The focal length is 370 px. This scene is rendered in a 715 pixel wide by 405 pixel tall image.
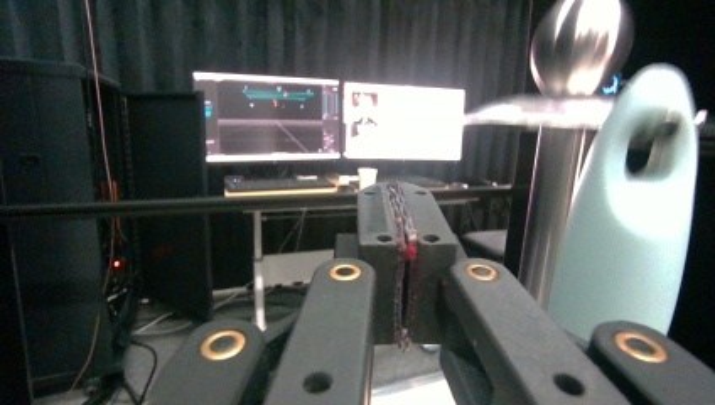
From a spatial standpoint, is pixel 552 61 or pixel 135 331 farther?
pixel 135 331

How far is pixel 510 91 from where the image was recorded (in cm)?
238.3

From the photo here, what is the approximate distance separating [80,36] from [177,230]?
0.875 m

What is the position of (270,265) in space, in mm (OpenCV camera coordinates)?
(-401, 290, 1691)

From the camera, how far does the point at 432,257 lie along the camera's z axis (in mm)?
80

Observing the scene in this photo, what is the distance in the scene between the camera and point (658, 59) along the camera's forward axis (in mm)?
1150

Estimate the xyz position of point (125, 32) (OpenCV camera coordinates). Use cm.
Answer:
(-104.6, -76.7, 163.7)

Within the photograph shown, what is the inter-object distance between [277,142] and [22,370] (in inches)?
43.12

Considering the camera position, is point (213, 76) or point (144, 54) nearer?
point (213, 76)

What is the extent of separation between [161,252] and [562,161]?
74.95 inches

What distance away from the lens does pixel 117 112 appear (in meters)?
1.559

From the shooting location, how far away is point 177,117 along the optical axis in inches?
57.76

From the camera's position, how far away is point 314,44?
192.1 cm

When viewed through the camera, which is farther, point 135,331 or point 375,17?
point 375,17

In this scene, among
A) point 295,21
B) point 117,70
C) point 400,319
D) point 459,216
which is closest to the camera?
point 400,319

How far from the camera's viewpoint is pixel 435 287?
82mm

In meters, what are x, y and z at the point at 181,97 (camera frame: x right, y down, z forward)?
(-0.698, -0.420, 1.444)

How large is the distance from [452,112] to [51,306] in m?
1.757

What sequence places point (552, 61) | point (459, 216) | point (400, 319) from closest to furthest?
point (400, 319) → point (552, 61) → point (459, 216)

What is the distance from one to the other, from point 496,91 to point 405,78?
654 mm

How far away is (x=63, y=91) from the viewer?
1.127m

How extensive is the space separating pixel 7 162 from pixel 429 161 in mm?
1581

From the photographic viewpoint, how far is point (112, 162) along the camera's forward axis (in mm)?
1517
